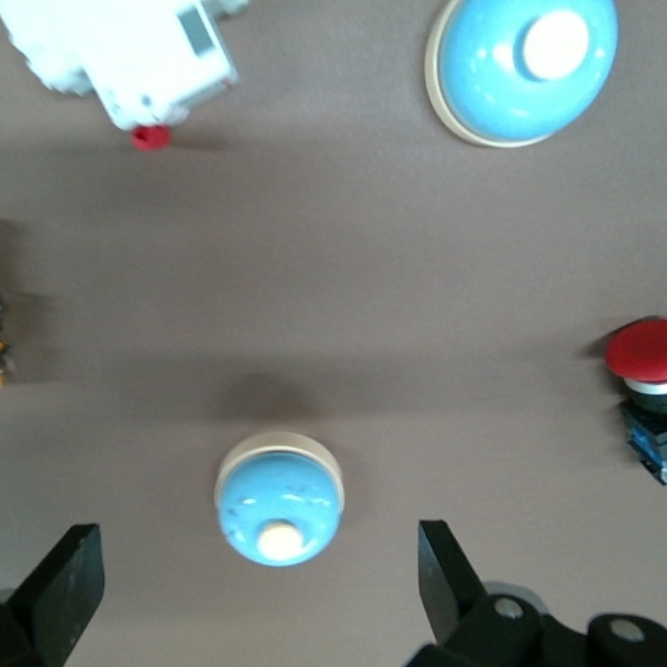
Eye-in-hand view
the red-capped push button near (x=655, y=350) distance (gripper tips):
18.1 cm
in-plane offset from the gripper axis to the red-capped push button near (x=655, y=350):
16.3 cm to the right / 4.6 cm up
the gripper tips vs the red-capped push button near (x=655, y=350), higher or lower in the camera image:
lower
